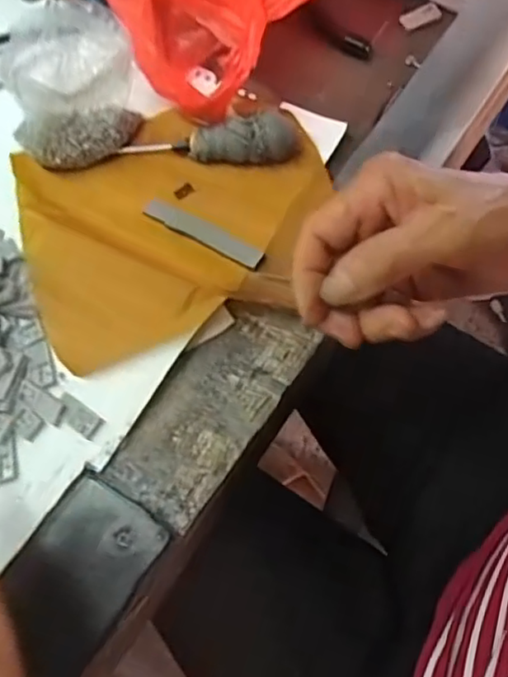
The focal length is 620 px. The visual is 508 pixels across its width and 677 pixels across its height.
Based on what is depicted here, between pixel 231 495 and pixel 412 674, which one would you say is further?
pixel 231 495

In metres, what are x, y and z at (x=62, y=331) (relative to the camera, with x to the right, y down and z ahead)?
(-0.107, -0.004, 0.364)

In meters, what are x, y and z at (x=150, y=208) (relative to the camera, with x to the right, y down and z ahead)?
(-0.064, -0.084, 0.401)

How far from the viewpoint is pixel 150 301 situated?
0.356 meters

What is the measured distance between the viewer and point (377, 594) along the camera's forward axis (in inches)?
13.97

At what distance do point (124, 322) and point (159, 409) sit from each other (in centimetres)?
5.4

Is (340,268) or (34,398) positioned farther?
(34,398)

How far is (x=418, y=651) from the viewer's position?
33.7cm

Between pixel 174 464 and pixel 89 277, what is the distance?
120 millimetres

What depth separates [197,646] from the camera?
0.342 meters

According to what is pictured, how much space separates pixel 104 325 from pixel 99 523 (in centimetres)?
10.8

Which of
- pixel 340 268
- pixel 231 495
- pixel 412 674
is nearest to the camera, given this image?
pixel 340 268

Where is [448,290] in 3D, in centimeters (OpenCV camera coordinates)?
(9.0, -2.2, 27.6)

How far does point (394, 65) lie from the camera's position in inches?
17.25

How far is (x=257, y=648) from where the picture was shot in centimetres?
34.2

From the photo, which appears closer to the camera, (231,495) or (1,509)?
(1,509)

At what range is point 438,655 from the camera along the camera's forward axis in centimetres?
32.2

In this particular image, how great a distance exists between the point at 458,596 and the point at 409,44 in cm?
37.9

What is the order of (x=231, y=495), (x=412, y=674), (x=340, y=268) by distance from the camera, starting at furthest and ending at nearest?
(x=231, y=495) → (x=412, y=674) → (x=340, y=268)

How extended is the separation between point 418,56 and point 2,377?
36.0 cm

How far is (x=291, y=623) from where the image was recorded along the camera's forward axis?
1.142ft

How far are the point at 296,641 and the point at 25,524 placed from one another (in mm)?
158

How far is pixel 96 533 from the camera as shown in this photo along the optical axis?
317mm
